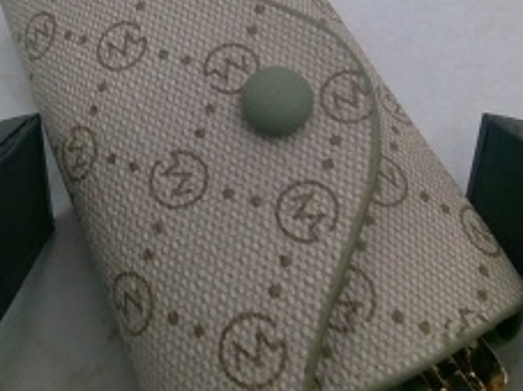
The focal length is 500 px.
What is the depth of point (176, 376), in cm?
6.4
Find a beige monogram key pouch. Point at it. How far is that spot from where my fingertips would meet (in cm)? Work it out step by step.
Where the fingertips would meet: pixel (254, 168), depth ~ 11.4 cm
Beige monogram key pouch: pixel (307, 272), depth ~ 6.3 cm
Forward = object depth - fingertip depth = 6.3 - 11.4 = -5.1 cm
Right of the fingertips ~ 0.3 cm
Down from the fingertips ~ 1.0 cm
Straight-line distance = sqrt(forward**2 + right**2 + down**2) = sqrt((-5.1)**2 + 0.3**2 + 1.0**2) = 5.2 cm
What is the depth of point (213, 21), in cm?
7.8
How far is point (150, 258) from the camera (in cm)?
6.9
